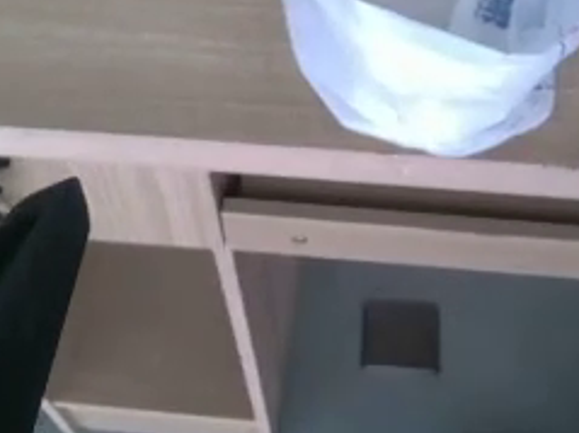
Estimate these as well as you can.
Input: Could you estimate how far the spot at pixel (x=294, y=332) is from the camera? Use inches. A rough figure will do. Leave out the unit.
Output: 47
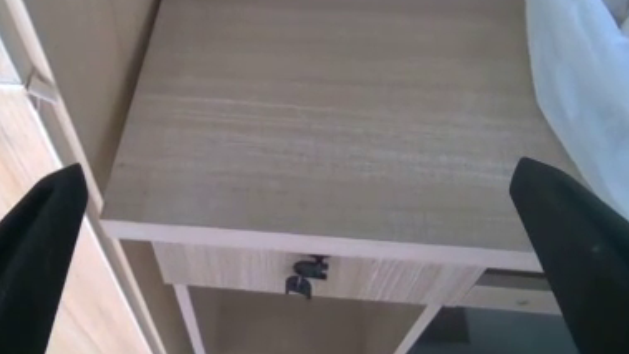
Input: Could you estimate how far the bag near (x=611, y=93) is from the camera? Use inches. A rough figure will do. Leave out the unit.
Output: 17
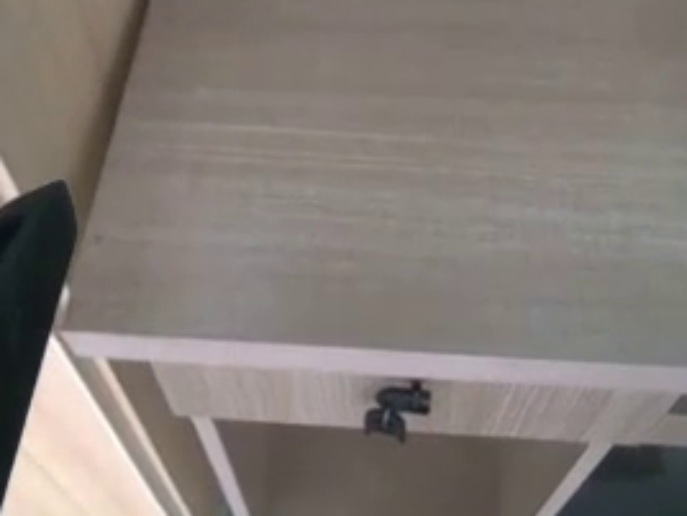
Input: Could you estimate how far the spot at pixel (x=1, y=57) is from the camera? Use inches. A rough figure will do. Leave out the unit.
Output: 14
